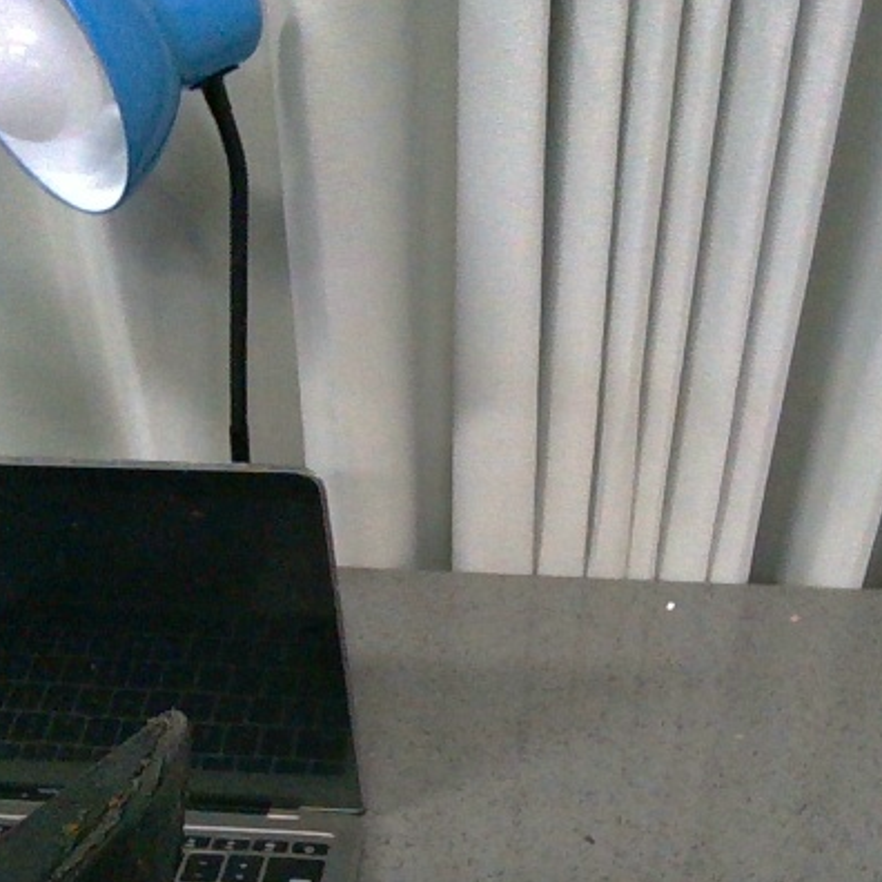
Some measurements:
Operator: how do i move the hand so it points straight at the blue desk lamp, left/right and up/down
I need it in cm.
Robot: left by 16.8 cm and up by 5.4 cm
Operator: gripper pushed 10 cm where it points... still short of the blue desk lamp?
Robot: yes
